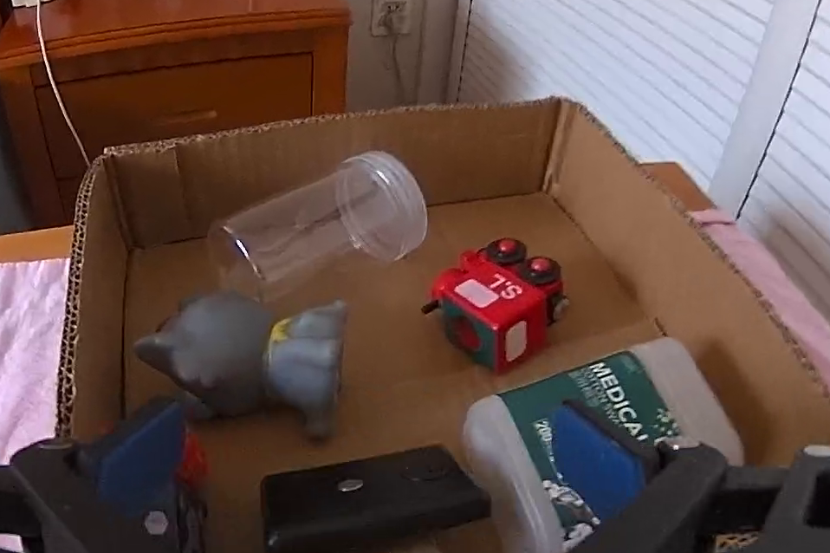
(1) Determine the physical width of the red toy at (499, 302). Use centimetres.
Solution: Close to 4.8 centimetres.
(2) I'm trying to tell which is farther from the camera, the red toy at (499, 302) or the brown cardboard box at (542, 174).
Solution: The brown cardboard box, it's more distant.
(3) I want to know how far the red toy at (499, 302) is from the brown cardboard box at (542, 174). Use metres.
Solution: That's roughly 0.138 metres.
